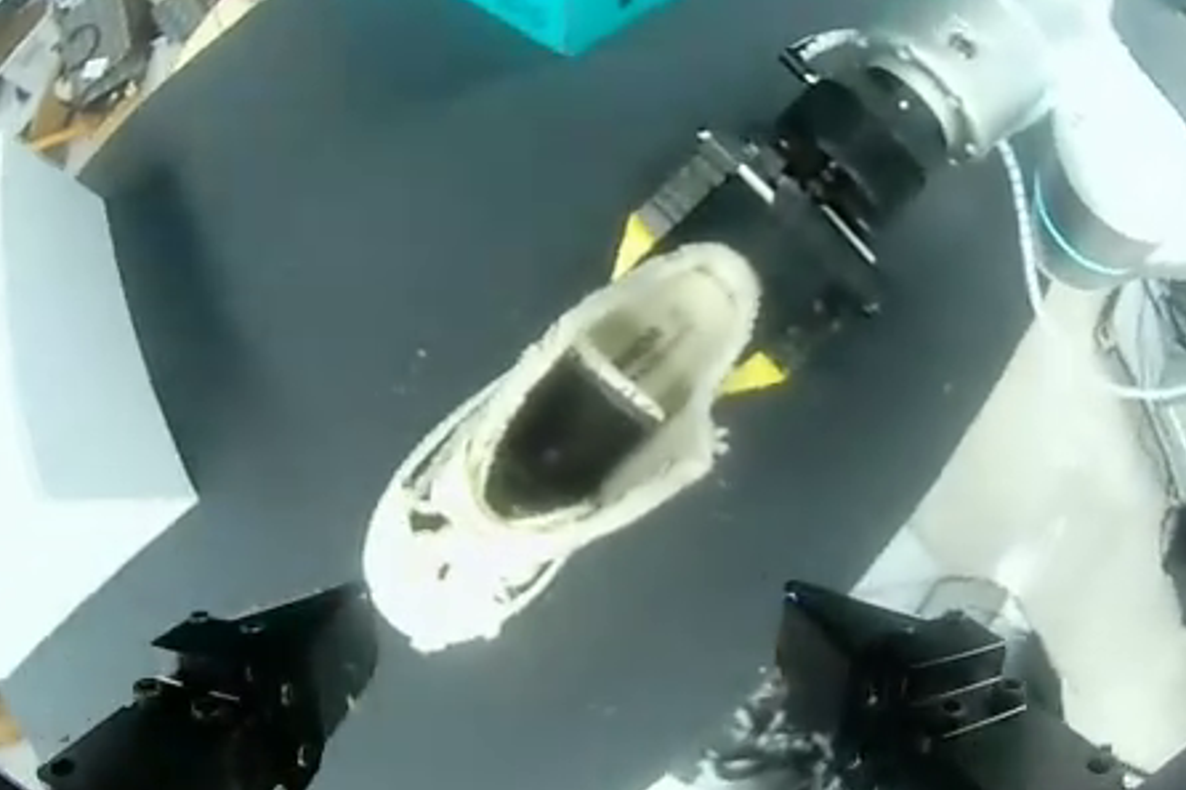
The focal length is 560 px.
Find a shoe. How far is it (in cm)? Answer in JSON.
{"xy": [596, 426], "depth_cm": 24.9}
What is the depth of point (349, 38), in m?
0.36
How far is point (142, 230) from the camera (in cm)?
33.1
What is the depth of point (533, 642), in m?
0.30
